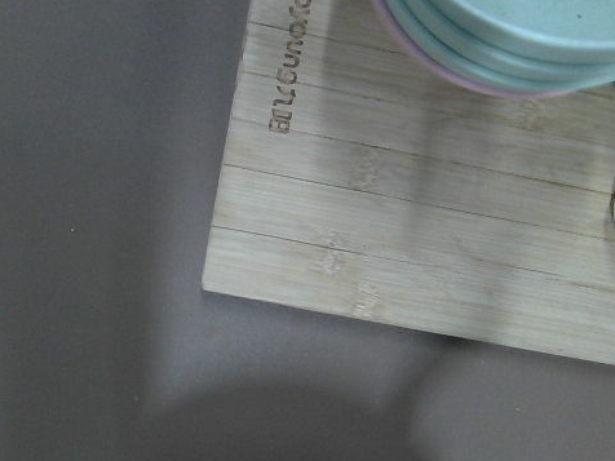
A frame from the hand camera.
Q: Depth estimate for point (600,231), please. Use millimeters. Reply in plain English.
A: The picture puts point (600,231) at a depth of 312mm.
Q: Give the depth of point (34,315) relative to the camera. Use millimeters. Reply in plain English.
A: Looking through the camera, point (34,315) is about 308mm away.
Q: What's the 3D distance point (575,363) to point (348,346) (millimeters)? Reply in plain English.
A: The estimated distance from point (348,346) to point (575,363) is 126mm.
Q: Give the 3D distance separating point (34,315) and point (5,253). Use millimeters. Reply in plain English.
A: The distance from point (34,315) to point (5,253) is 36mm.
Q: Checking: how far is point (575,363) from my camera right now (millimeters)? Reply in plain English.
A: Relative to the camera, point (575,363) sits at a depth of 337mm.
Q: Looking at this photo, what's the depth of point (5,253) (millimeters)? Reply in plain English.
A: Point (5,253) has a depth from the camera of 303mm.
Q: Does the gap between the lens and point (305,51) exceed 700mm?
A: no
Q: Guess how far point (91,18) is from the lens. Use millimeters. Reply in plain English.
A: The camera sees point (91,18) at a depth of 294mm.
